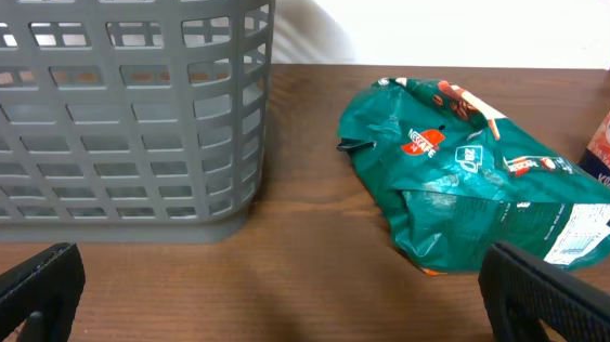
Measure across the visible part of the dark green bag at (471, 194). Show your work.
True size ≈ 12.7 cm
Opposite edges: (422, 266), (518, 128)
Size in pixels = √((518 - 422)² + (266 - 128)²) = 168 px
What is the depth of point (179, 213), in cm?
27.3
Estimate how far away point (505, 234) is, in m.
0.244
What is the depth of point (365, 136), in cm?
33.3
